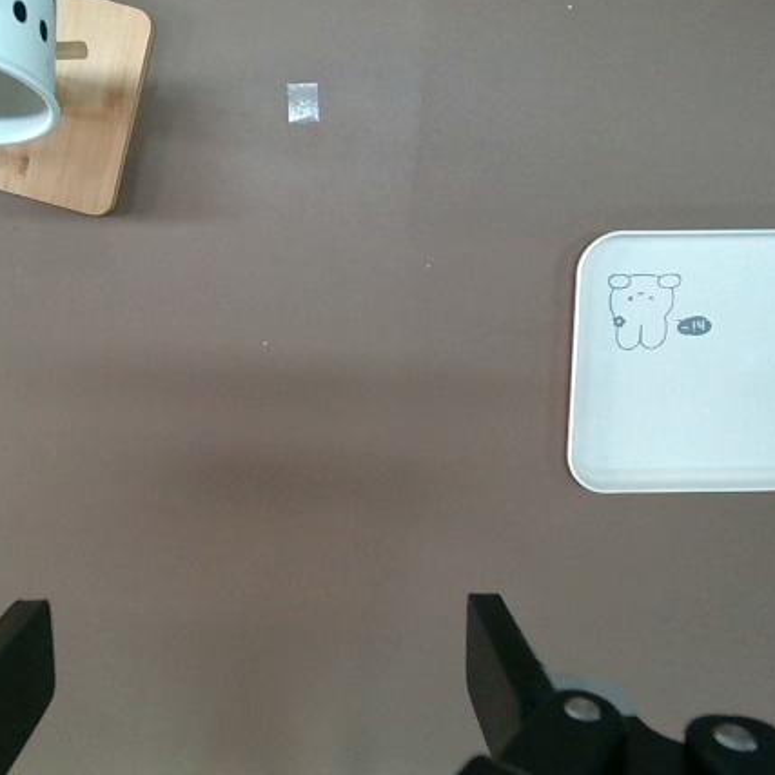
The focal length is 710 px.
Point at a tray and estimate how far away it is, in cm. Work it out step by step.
Position in the image: (728, 347)
Edges: (725, 231), (725, 490)
Apparent size = 490 - 231 = 259 px
True size ≈ 21.9 cm
Distance from the camera = focal length · true size / apparent size = 710 · 21.9 / 259 = 60.0 cm
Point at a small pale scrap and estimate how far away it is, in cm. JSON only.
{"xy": [300, 93], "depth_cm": 54.6}
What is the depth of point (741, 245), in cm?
56.1
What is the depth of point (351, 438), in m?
0.592
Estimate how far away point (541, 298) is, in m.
0.571
